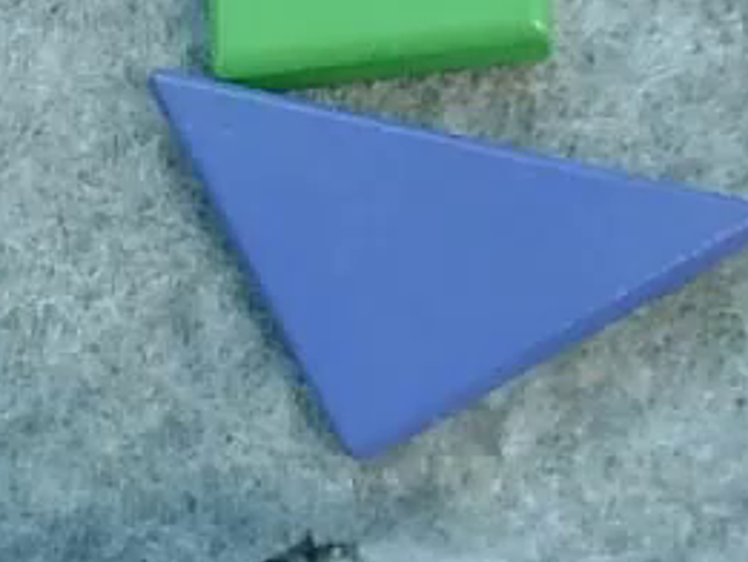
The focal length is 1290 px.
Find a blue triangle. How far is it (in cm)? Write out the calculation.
Location: (425, 265)
Edges: (395, 443), (464, 138)
Apparent span = √((464 - 395)² + (443 - 138)²) = 313 px
Actual span ≈ 3.1 cm
Depth = focal length × actual span / apparent span = 1290 × 3.1 / 313 = 12.8 cm
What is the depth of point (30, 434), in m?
0.142
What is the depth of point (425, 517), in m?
0.133
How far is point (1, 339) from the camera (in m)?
0.144
